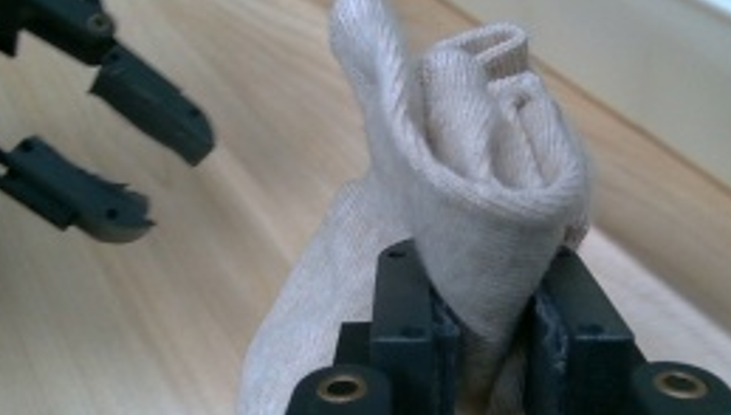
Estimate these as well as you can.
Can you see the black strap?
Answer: No.
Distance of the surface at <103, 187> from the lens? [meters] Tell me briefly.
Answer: That's 0.181 m.
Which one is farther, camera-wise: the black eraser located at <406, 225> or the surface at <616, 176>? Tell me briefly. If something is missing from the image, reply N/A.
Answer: N/A
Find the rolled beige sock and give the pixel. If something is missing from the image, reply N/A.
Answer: <458, 210>
